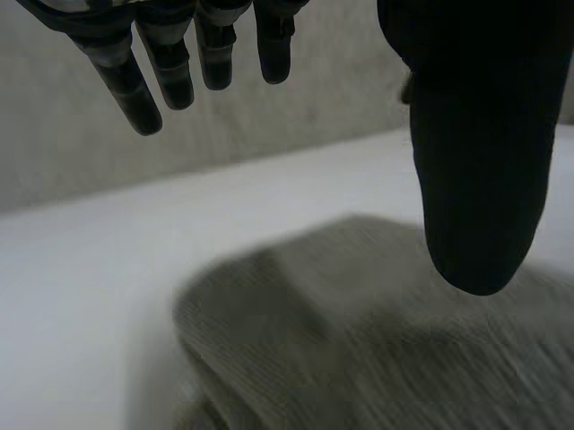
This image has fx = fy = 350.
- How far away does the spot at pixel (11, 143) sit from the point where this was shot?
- It's about 55.4 cm away.
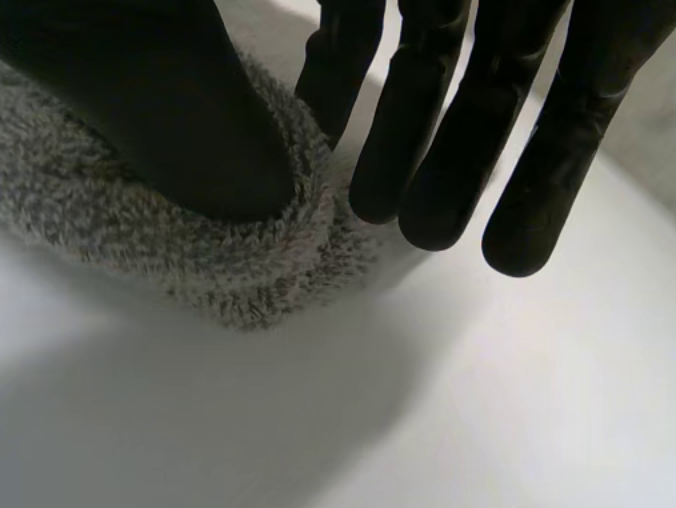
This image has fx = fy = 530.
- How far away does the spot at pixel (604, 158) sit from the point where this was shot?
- It's about 58.5 cm away.
